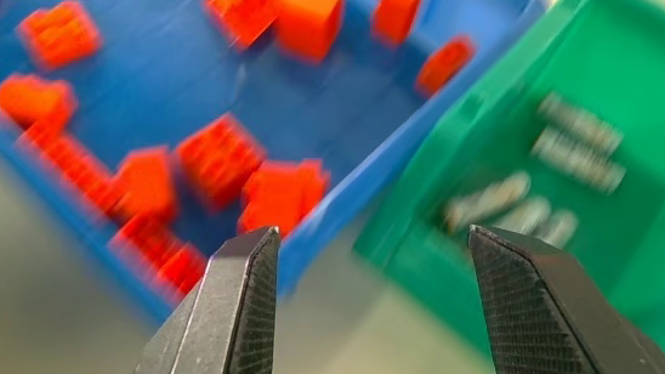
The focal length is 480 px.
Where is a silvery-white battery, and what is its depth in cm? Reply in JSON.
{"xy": [556, 148], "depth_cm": 26.9}
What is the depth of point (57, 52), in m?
0.266
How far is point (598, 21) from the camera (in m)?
0.249
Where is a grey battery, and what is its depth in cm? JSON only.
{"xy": [464, 210], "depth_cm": 24.1}
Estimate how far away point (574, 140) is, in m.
0.272
